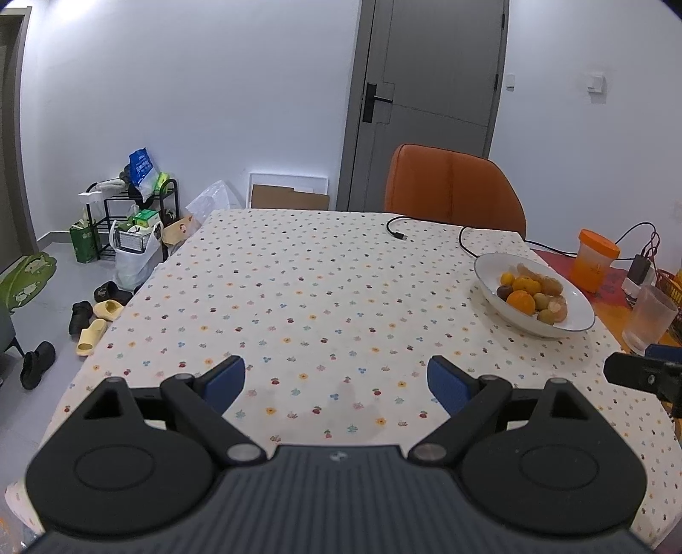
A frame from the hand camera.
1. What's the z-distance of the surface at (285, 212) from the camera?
~61.7 centimetres.
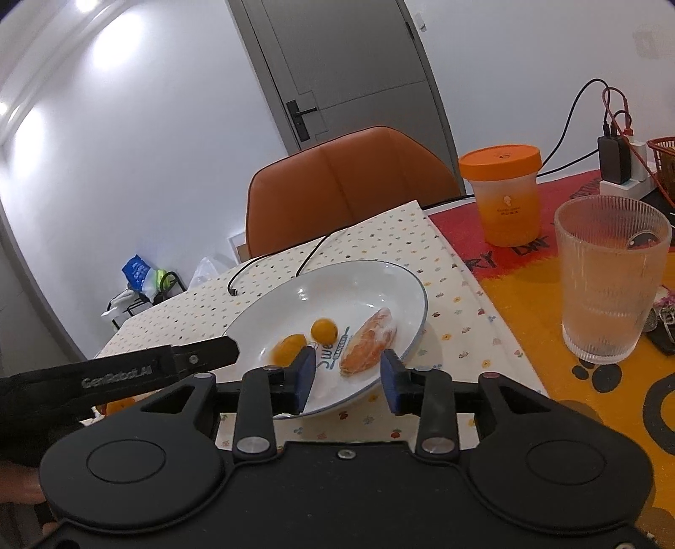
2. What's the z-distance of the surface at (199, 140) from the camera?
~149.2 centimetres.
